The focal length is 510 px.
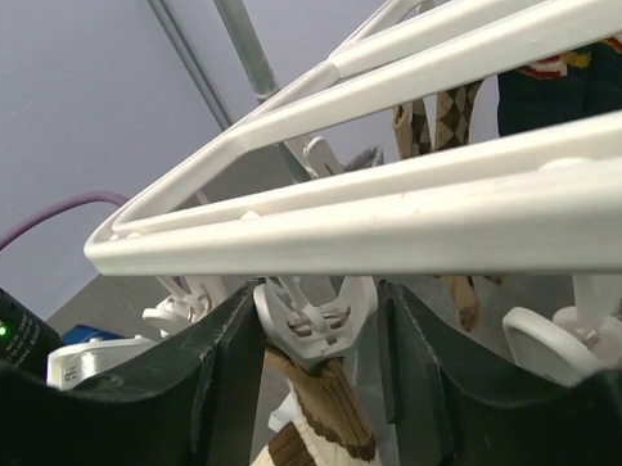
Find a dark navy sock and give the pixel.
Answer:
[594, 81]

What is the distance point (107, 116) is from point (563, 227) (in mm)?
1010

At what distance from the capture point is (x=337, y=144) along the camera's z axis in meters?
0.901

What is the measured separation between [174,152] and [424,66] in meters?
0.971

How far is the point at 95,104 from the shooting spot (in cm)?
94.1

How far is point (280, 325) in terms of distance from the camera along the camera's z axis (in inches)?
5.44

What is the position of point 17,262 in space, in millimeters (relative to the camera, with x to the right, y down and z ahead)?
(-534, 54, 933)

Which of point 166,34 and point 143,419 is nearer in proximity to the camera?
point 143,419

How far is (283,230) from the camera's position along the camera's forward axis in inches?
4.40

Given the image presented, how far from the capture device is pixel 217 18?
0.886 m

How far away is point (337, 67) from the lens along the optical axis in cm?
26.7

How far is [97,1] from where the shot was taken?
88.7 cm

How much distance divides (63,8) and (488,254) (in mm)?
972

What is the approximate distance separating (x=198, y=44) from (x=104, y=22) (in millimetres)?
170

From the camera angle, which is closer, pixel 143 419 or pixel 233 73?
pixel 143 419

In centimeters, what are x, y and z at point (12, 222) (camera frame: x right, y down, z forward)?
(-52.9, -1.8, 90.8)

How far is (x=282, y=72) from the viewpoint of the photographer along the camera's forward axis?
34.02 inches
